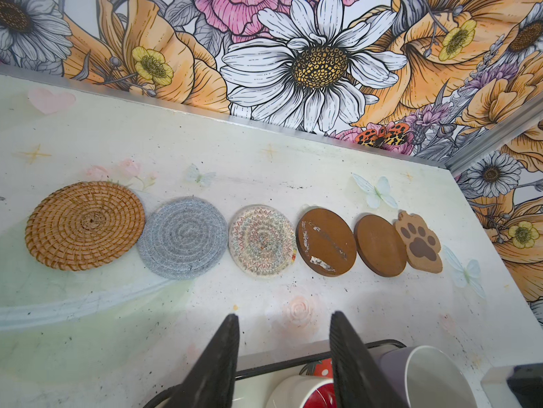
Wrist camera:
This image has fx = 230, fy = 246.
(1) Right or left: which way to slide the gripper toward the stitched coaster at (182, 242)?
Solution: left
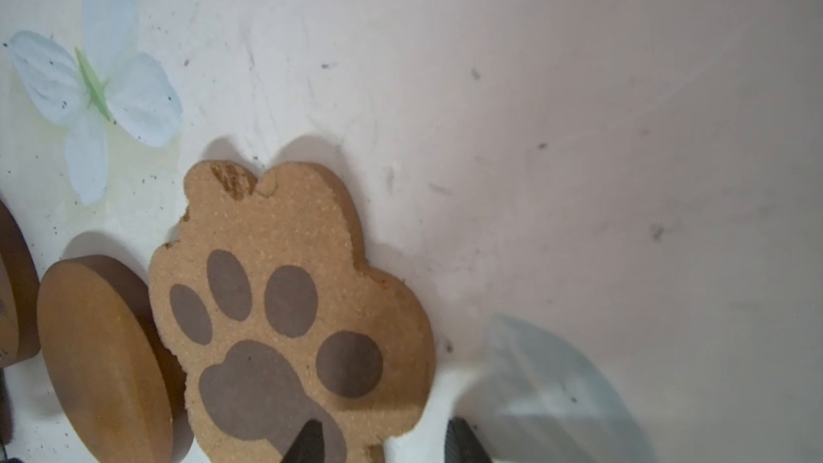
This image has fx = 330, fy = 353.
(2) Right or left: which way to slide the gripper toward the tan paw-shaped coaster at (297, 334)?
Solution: left
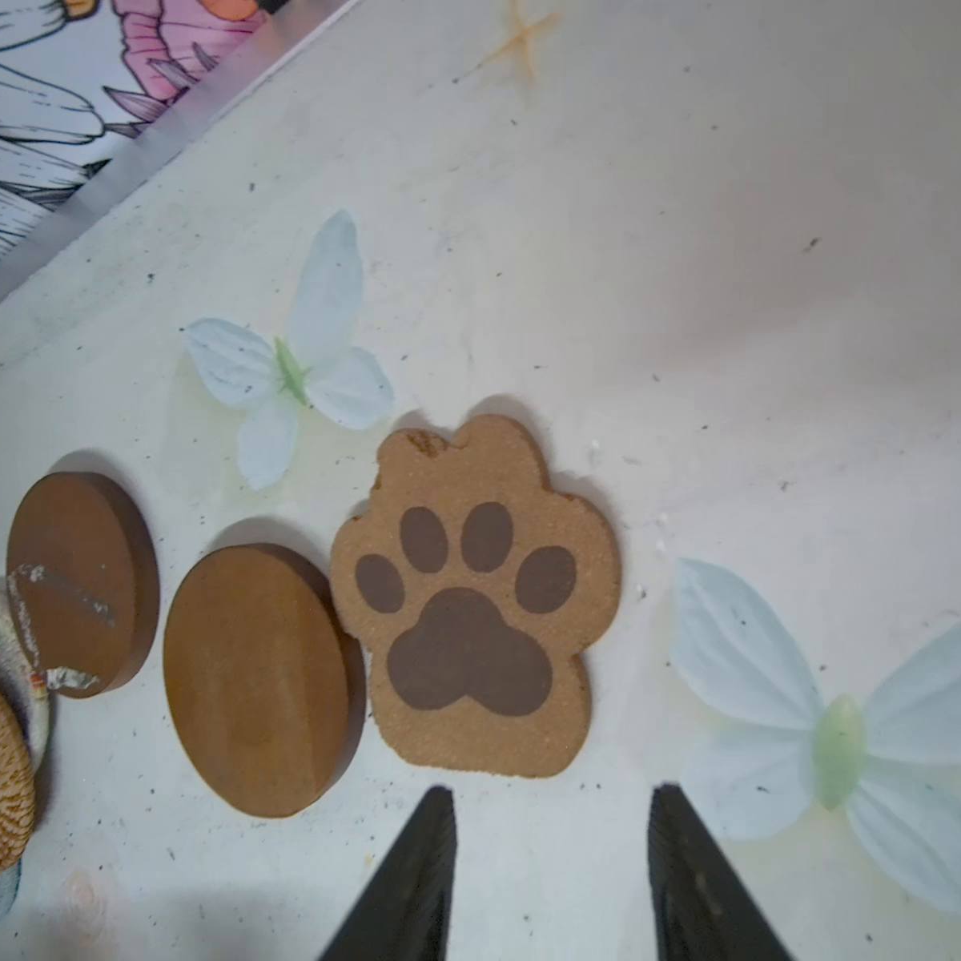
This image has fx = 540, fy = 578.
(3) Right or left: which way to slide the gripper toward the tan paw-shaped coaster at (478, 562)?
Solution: left
